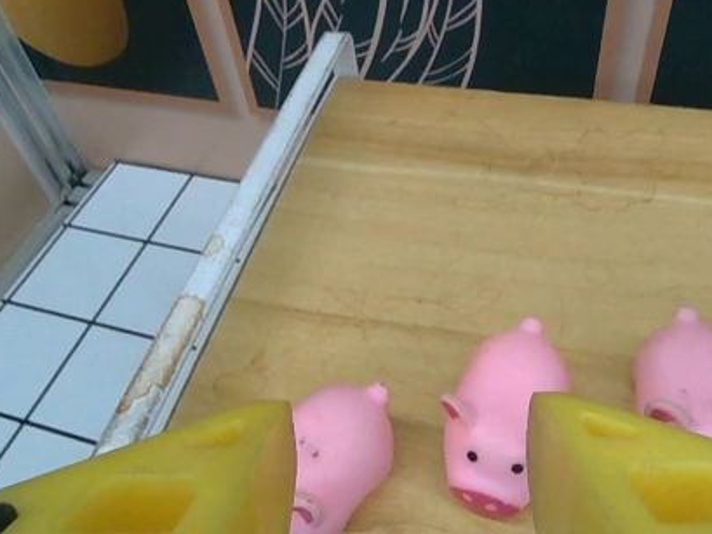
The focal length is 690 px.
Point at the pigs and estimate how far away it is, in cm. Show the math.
Pixel: (507, 425)
Endpoints: (465, 504), (531, 318)
Size in pixels = sqrt((531 - 465)**2 + (504 - 318)**2) = 197 px
Actual size ~ 5.1 cm
Distance from the camera = focal length * actual size / size in pixels = 690 * 5.1 / 197 = 17.9 cm
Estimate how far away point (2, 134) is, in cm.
73.4
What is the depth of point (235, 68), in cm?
63.6
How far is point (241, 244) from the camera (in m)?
0.223
